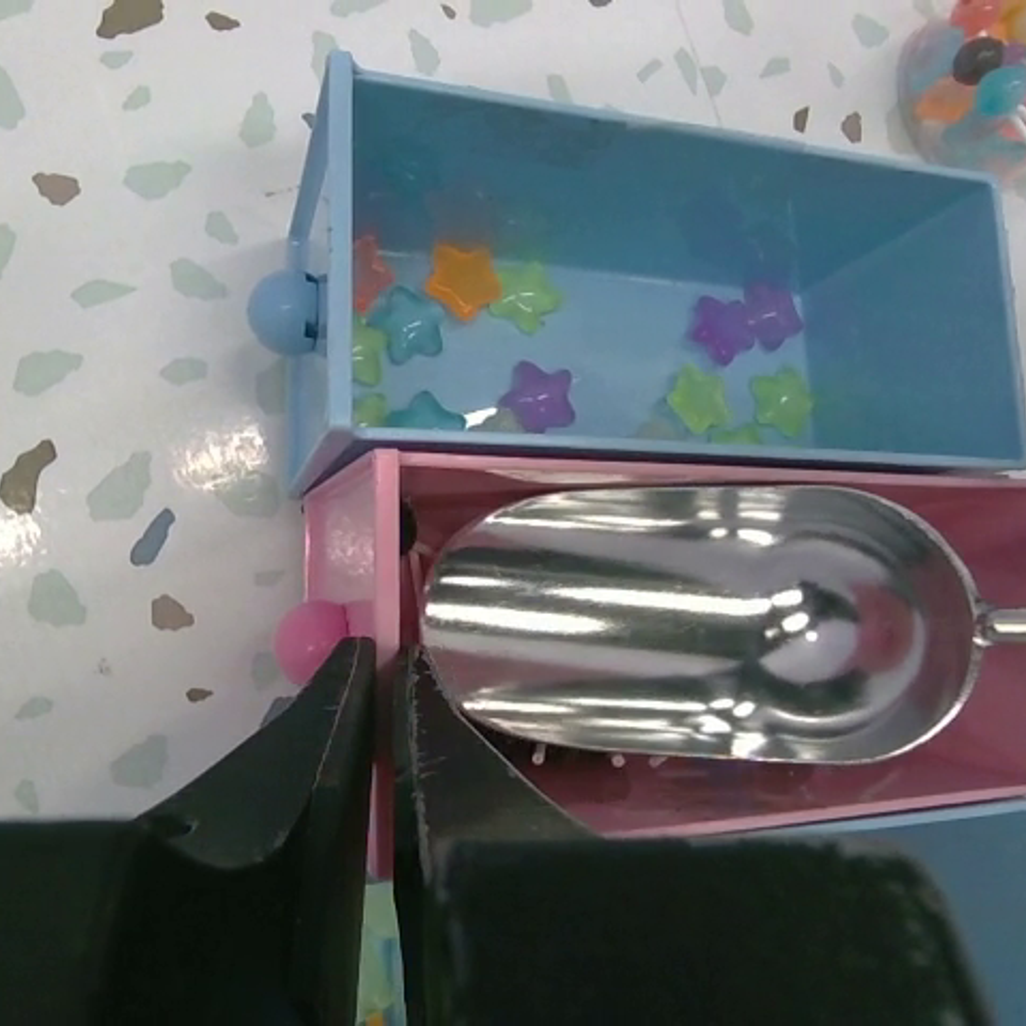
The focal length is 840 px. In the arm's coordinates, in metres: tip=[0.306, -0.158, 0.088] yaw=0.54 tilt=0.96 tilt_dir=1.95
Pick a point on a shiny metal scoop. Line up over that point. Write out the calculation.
Shiny metal scoop: pixel (770, 625)
Going straight down, the gripper lands at: (330, 637)
Error right in the image ≈ 0.086 m
Error up in the image ≈ 0.006 m
Image right, in the arm's axes = (cos(yaw), sin(yaw)) = (cos(0.54), sin(0.54)) = (0.858, 0.514)
Image up, in the arm's axes = (-sin(yaw), cos(yaw)) = (-0.514, 0.858)
Move = error right × image right + error up × image up = 0.086 × (0.858, 0.514) + 0.006 × (-0.514, 0.858) = (0.071, 0.049) m
Target = tip + move = (0.306, -0.158) + (0.071, 0.049) = (0.377, -0.109) m
Length of the move = √(0.071² + 0.049²) = 0.086 m
Lined up to begin with (within 0.02 m)? 0.086 ≥ 0.02, so no
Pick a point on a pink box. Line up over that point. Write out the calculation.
Pink box: pixel (999, 753)
Going straight down, the gripper lands at: (330, 637)
Error right in the image ≈ 0.148 m
Error up in the image ≈ -0.025 m
Image right, in the arm's axes = (cos(yaw), sin(yaw)) = (cos(0.54), sin(0.54)) = (0.858, 0.514)
Image up, in the arm's axes = (-sin(yaw), cos(yaw)) = (-0.514, 0.858)
Move = error right × image right + error up × image up = 0.148 × (0.858, 0.514) + (-0.025) × (-0.514, 0.858) = (0.140, 0.055) m
Target = tip + move = (0.306, -0.158) + (0.140, 0.055) = (0.446, -0.103) m
Length of the move = √(0.140² + 0.055²) = 0.150 m
Lined up to begin with (within 0.02 m)? 0.150 ≥ 0.02, so no
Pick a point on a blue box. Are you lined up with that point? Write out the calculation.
Blue box: pixel (642, 219)
Going straight down, the gripper lands at: (330, 637)
Error right in the image ≈ 0.078 m
Error up in the image ≈ 0.112 m
Image right, in the arm's axes = (cos(yaw), sin(yaw)) = (cos(0.54), sin(0.54)) = (0.858, 0.514)
Image up, in the arm's axes = (-sin(yaw), cos(yaw)) = (-0.514, 0.858)
Move = error right × image right + error up × image up = 0.078 × (0.858, 0.514) + 0.112 × (-0.514, 0.858) = (0.009, 0.136) m
Target = tip + move = (0.306, -0.158) + (0.009, 0.136) = (0.315, -0.022) m
Length of the move = √(0.009² + 0.136²) = 0.136 m
Lined up (within 0.02 m)? 0.136 ≥ 0.02, so no
